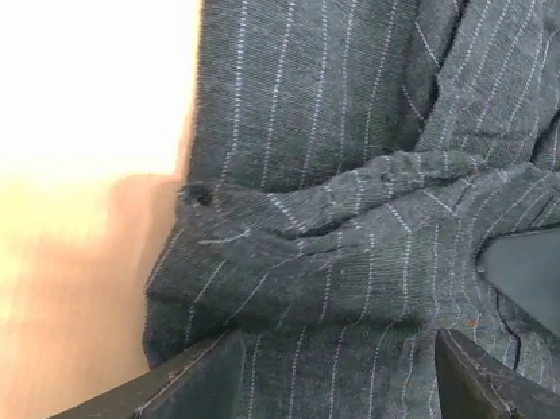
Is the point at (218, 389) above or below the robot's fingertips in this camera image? In the camera image, the point at (218, 389) is below the robot's fingertips.
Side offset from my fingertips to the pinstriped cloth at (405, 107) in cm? Probably 2.1 cm right.
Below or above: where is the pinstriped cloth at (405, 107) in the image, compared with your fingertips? In the image, the pinstriped cloth at (405, 107) is above the fingertips.
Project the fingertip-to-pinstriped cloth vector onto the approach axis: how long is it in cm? Approximately 6.1 cm.
